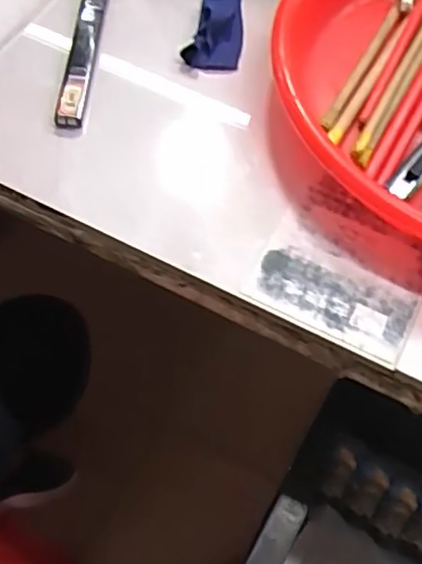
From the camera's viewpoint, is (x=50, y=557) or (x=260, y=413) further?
(x=260, y=413)

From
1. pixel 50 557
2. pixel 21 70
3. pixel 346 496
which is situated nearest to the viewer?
pixel 21 70

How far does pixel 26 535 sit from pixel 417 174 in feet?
2.378

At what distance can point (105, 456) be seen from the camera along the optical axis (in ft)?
3.433

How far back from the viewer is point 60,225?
12.87 inches

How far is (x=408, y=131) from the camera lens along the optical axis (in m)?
0.346

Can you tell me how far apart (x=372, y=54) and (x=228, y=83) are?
0.086 meters

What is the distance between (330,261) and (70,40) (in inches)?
8.12

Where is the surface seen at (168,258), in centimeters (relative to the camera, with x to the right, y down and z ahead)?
(-2.1, -1.1, 30.6)

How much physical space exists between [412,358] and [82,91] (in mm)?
230

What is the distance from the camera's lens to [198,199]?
1.068ft

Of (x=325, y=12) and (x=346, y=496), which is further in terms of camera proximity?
(x=346, y=496)

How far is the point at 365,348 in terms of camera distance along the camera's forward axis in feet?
0.947

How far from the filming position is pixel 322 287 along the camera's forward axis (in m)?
0.303

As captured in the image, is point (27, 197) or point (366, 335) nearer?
point (366, 335)

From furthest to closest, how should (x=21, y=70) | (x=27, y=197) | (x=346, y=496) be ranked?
(x=346, y=496) > (x=21, y=70) > (x=27, y=197)

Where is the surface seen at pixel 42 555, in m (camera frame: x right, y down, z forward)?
(-0.236, 0.384, 0.840)

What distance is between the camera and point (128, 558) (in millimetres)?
985

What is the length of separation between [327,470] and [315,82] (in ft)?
0.960

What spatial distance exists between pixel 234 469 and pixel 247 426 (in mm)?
76

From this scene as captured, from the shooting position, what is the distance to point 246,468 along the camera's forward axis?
0.992 meters

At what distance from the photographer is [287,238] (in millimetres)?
315

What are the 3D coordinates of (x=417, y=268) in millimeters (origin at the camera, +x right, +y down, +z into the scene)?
(103, -6, 310)
